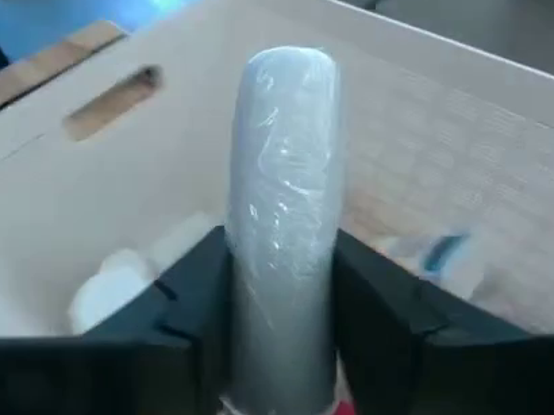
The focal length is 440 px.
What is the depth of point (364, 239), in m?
0.391
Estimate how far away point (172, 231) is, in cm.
42.2
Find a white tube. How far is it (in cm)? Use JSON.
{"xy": [281, 177], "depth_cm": 8.9}
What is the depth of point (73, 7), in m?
2.472
